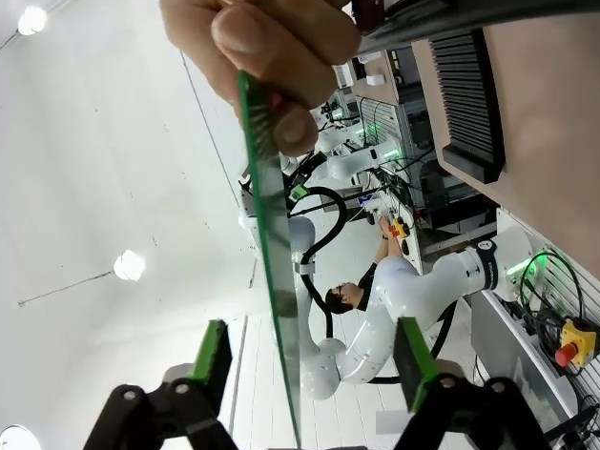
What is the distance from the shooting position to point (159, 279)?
5571 millimetres

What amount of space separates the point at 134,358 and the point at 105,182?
2674mm

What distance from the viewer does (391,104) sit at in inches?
65.85

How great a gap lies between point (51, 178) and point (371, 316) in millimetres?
5503

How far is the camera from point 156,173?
16.020 ft

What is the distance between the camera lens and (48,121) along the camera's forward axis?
4035 millimetres

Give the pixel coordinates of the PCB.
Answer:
(269, 234)

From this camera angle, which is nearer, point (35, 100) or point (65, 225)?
point (35, 100)

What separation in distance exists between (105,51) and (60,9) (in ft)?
3.774

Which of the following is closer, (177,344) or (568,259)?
(568,259)

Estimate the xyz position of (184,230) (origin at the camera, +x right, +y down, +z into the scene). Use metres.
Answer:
(-1.860, 0.080, 5.315)

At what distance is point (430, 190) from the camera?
203.4 centimetres

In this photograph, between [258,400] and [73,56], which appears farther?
[73,56]

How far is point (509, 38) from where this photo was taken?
1.214 ft

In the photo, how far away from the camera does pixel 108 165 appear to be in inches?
181.37

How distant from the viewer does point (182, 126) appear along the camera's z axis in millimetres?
4709

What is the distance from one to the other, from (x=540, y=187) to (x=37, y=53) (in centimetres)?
587.2

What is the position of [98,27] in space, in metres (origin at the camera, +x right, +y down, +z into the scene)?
(-2.891, -2.861, 3.731)
